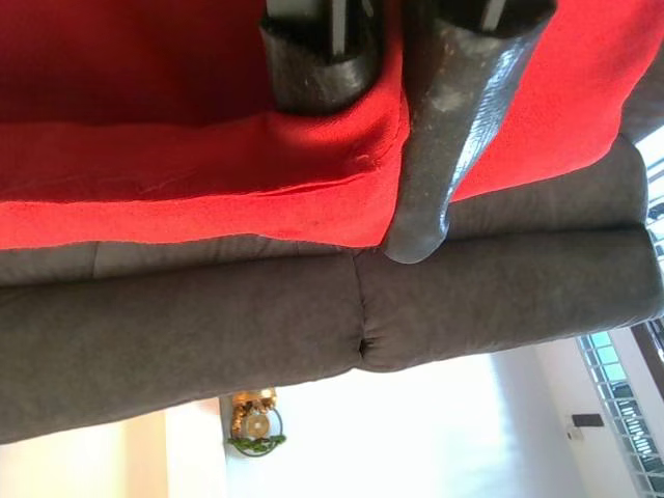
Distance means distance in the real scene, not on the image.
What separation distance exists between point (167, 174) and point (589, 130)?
10.0cm

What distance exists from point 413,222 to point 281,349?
61.0cm

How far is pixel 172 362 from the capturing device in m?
0.607

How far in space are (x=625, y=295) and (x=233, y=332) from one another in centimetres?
75.6

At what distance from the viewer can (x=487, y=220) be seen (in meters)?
0.784

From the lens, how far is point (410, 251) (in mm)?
89

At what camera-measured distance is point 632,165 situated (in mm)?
851

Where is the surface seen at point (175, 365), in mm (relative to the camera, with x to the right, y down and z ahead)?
(-237, 167, 610)

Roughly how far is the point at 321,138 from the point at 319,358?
656 mm

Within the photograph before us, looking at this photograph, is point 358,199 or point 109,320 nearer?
point 358,199

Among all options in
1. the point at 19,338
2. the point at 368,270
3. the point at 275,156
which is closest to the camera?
the point at 275,156

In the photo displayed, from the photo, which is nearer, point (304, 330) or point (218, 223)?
point (218, 223)

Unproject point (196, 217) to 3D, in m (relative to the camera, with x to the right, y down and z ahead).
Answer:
(-0.021, -0.006, 0.063)

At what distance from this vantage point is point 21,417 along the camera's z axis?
1.857 feet

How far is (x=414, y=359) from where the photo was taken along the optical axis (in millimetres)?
742

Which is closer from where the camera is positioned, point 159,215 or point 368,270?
point 159,215

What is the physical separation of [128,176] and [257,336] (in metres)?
0.607

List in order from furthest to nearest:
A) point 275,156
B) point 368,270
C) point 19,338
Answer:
point 368,270 → point 19,338 → point 275,156

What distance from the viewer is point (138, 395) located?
60.5 cm

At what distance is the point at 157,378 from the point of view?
605mm

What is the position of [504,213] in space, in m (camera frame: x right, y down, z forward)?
(0.332, -0.079, 0.790)

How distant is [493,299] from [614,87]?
2.265 ft

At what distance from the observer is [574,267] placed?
78.2 cm
